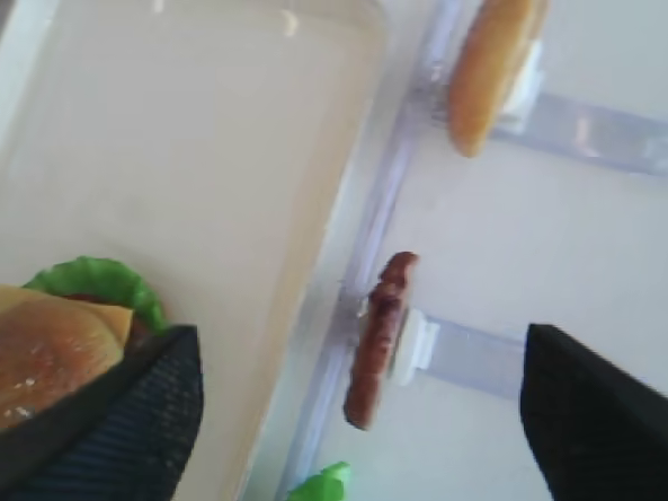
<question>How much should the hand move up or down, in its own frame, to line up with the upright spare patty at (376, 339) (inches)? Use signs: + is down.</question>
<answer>2.3</answer>
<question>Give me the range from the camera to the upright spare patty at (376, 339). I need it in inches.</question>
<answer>9.6</answer>
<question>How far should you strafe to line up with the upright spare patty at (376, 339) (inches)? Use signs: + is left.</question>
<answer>-0.3</answer>
